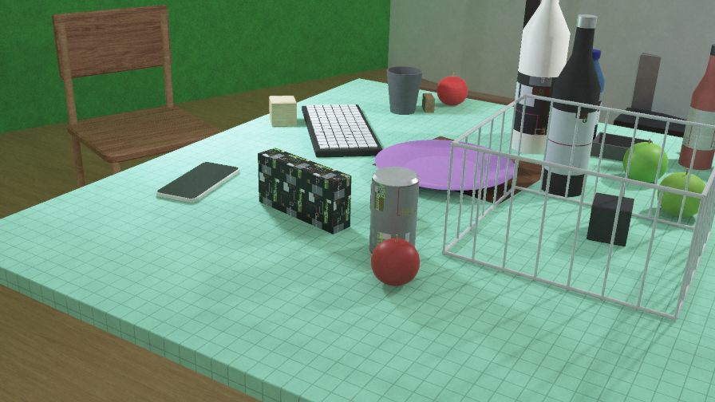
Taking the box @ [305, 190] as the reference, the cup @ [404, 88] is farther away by 0.52 m.
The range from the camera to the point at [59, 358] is 2.23 m.
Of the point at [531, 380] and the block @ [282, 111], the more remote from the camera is the block @ [282, 111].
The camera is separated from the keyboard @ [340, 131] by 1.54 m.
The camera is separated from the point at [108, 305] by 0.95 m.
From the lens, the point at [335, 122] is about 1.60 m away.
